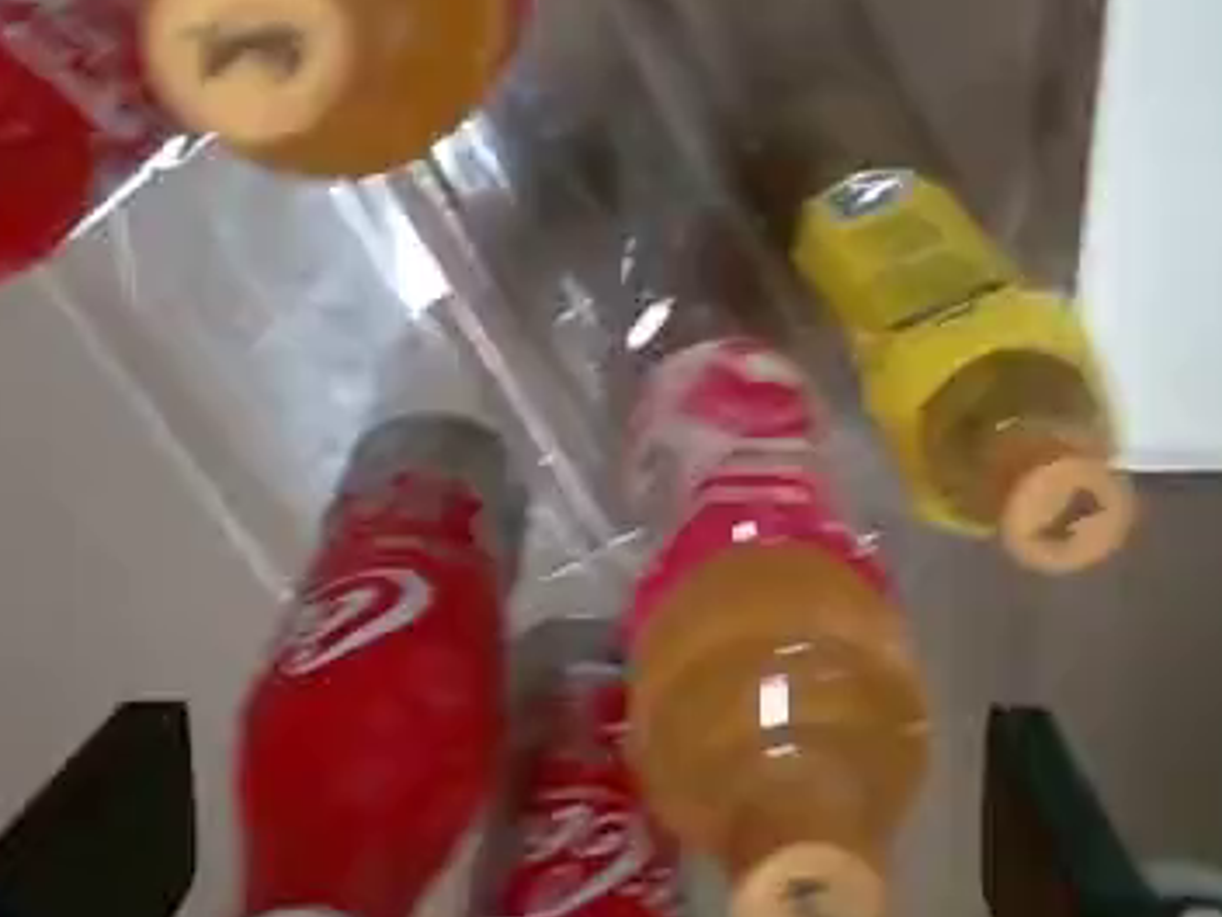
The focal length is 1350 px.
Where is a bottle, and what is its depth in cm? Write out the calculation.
Position in the image: (373, 706)
Endpoints: (242, 747), (489, 785)
Size in pixels = √((489 - 242)² + (785 - 747)²) = 250 px
Real size ≈ 4.7 cm
Depth = focal length × real size / size in pixels = 1350 × 4.7 / 250 = 25.4 cm
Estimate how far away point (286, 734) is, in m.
0.249
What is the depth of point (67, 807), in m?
0.115
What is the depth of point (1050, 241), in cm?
51.4
